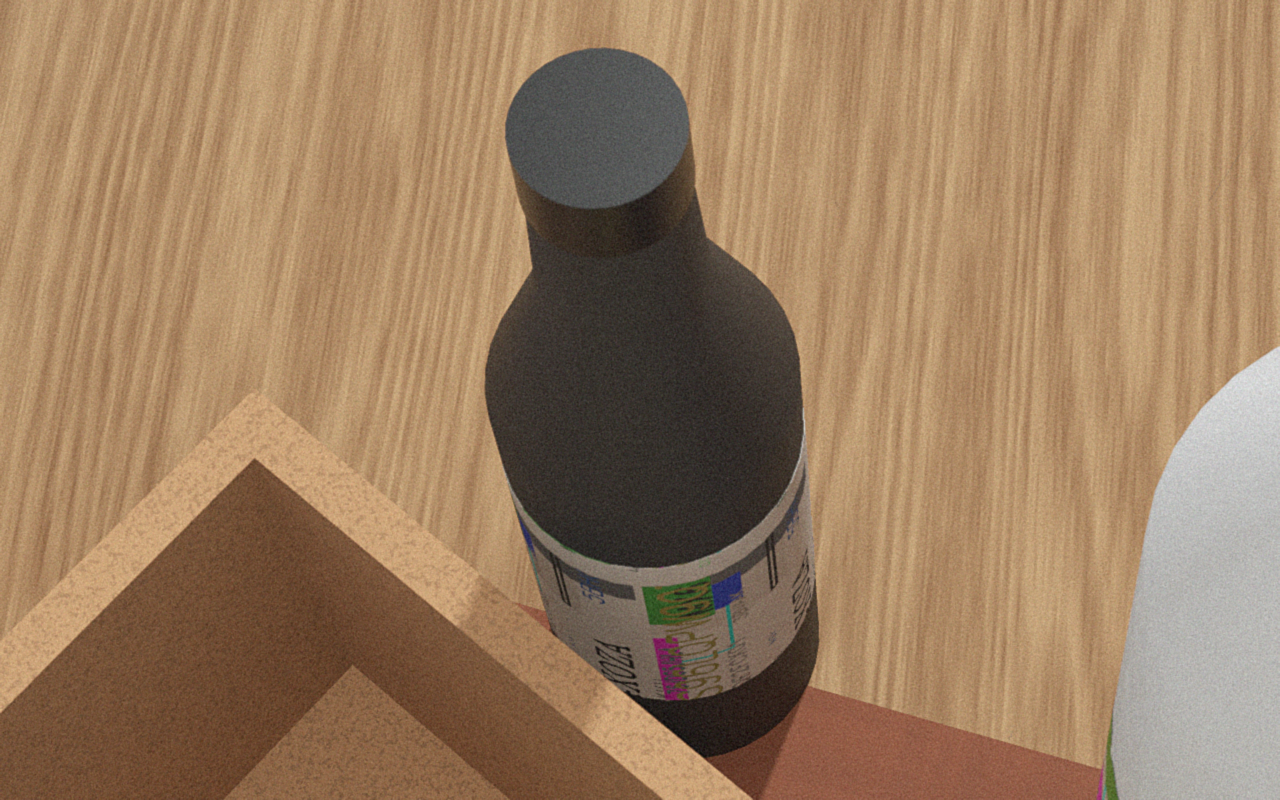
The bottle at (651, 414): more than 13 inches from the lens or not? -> Yes.
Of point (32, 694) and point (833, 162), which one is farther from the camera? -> That's point (833, 162).
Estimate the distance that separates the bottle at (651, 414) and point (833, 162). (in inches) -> About 9 inches.
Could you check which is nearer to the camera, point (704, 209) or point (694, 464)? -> Closer: point (694, 464)
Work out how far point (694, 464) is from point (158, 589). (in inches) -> Around 5 inches.
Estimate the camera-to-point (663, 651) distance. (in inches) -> Roughly 25 inches from the viewpoint.
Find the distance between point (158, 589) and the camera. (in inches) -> Looks like 24 inches.
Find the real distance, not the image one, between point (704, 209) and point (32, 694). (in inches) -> 9 inches or so.
